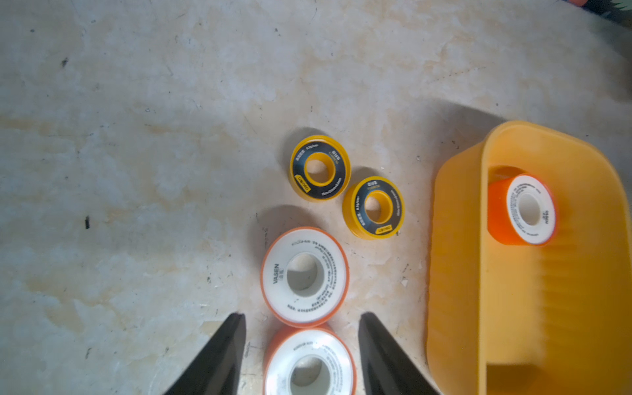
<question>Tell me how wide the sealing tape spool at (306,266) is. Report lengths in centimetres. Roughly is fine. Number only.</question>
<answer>7</answer>
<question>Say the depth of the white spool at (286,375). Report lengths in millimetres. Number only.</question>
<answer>163</answer>
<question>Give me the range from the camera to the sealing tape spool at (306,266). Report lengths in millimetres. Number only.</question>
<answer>201</answer>
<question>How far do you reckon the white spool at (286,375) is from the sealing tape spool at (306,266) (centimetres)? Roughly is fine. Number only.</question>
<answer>8</answer>
